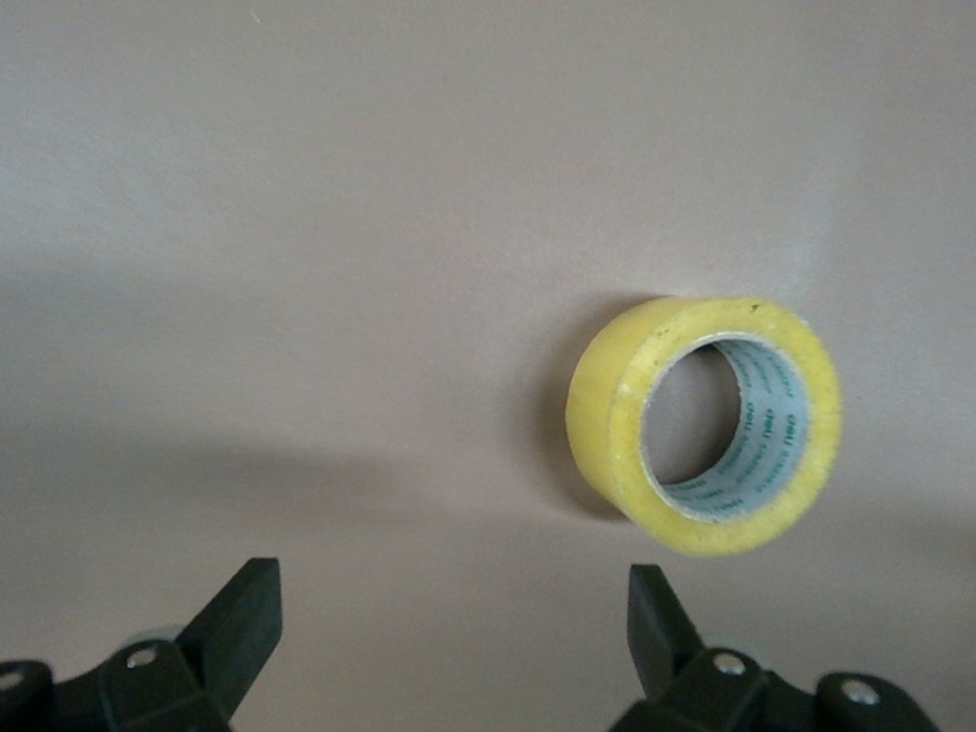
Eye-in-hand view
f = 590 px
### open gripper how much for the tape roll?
The estimated width of the tape roll is 11.4 centimeters.

